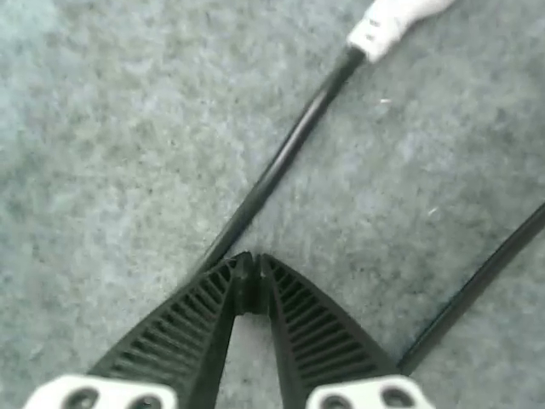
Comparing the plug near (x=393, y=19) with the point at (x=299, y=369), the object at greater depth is the plug near (x=393, y=19).
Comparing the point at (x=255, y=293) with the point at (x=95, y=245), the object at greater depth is the point at (x=95, y=245).
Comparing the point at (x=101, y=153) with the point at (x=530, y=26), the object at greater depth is the point at (x=101, y=153).
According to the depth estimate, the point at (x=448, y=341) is 0.13 metres from the camera.
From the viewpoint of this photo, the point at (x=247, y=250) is 0.14 metres away.
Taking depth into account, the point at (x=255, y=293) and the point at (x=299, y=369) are 0.04 metres apart.
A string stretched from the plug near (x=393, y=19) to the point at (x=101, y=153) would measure 0.11 metres.
